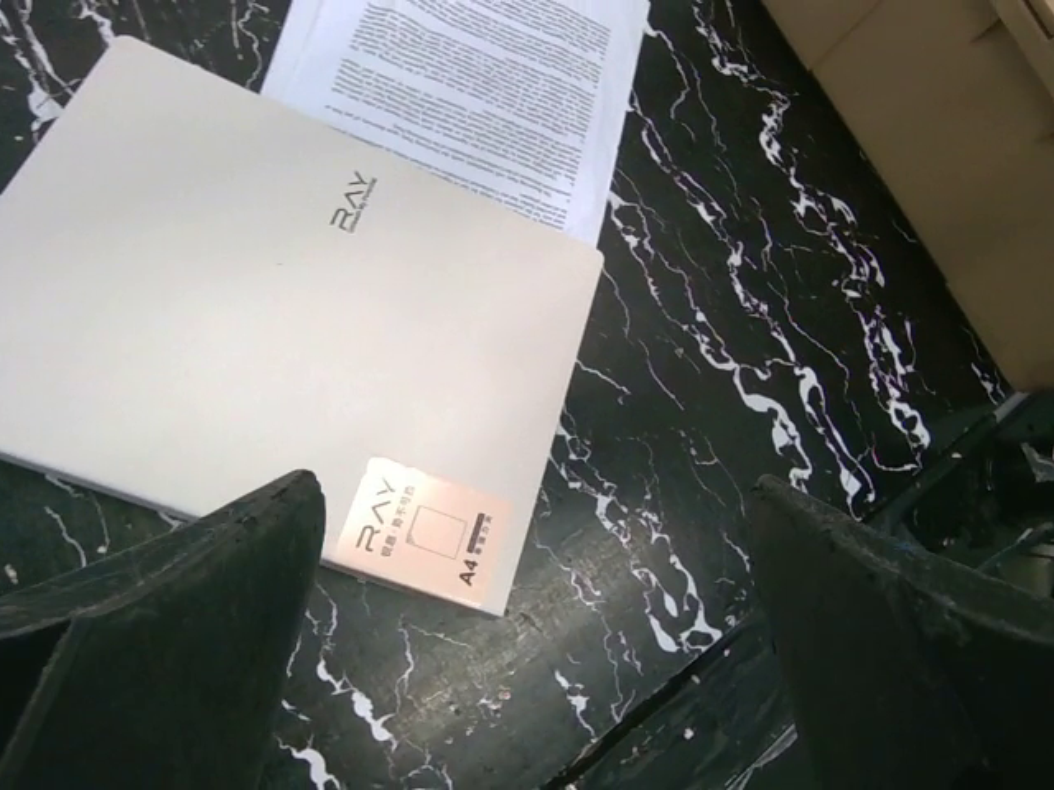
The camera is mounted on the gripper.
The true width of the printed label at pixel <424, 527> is 8.0 centimeters.
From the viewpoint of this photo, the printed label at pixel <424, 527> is 37.1 centimeters away.
